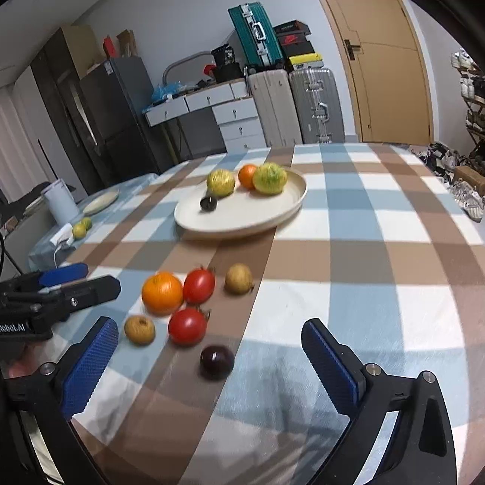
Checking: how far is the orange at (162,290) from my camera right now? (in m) About 0.203 m.
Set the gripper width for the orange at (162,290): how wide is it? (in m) About 0.039 m across.
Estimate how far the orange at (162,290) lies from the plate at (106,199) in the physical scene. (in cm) ~92.4 cm
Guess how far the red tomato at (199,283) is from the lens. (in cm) I'd say 20.7 cm.
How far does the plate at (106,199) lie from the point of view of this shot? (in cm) Its depth is about 96.1 cm.
